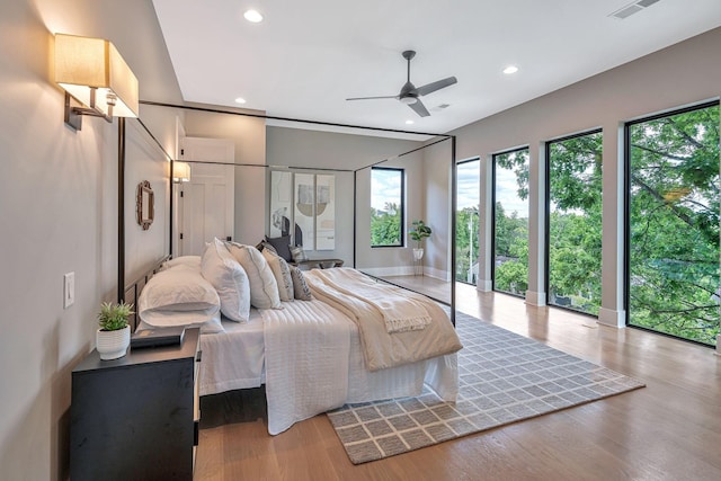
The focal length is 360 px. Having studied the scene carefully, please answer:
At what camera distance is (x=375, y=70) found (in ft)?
14.1

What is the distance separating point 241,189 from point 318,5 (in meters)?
3.41

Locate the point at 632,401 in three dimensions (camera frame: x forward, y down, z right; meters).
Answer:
(2.53, 1.13, 1.91)

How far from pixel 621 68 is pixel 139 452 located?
18.2ft

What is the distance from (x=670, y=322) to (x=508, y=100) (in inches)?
139

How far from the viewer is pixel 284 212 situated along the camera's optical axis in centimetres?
687

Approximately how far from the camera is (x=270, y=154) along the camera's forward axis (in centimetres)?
684

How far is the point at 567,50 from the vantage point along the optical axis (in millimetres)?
3785

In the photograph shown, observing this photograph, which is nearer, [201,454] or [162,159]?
[201,454]

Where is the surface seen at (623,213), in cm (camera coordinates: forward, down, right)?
(429, -32, 313)

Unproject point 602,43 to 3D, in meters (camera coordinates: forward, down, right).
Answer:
(3.63, -1.99, 2.44)

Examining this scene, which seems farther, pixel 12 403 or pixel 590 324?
pixel 590 324

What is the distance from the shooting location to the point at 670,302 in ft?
12.8

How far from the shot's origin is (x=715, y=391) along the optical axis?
2.67 meters

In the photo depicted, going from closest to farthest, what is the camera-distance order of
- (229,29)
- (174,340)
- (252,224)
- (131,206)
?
(174,340) → (131,206) → (229,29) → (252,224)

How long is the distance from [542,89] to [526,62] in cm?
103

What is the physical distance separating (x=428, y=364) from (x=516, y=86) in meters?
4.02

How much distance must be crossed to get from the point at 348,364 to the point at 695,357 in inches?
131

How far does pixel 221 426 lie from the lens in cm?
220

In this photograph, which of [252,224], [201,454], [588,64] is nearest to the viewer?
[201,454]

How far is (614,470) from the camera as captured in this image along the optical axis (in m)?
1.85

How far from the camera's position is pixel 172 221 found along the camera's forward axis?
4.25 m

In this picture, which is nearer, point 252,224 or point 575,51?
point 575,51
